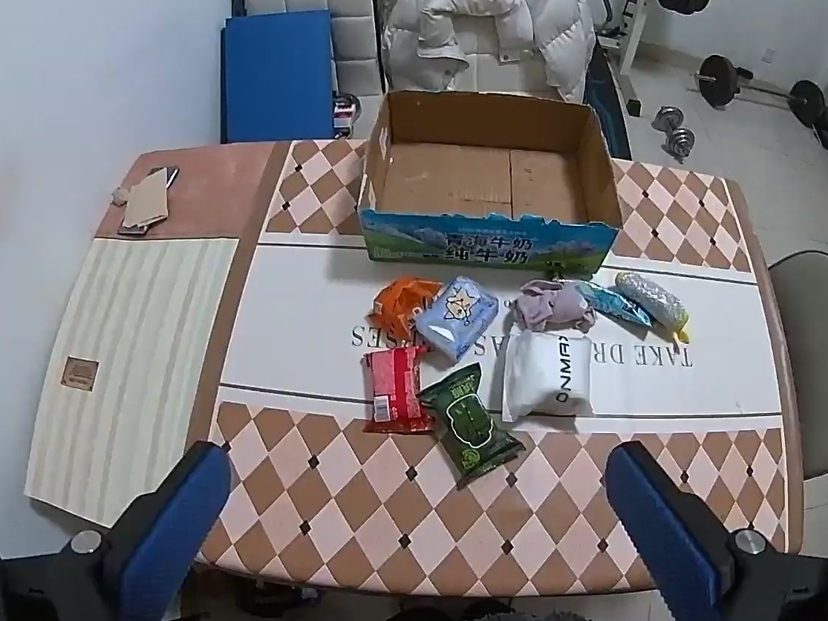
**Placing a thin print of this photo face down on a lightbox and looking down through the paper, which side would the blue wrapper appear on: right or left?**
left

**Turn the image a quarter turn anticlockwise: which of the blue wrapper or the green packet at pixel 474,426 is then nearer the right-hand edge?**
the green packet

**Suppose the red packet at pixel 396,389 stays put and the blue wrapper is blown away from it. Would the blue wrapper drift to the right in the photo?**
yes

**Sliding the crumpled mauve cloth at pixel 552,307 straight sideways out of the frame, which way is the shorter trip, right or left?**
right

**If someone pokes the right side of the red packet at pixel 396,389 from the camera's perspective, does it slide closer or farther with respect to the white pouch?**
farther

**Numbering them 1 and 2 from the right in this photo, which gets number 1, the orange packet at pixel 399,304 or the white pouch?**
the white pouch

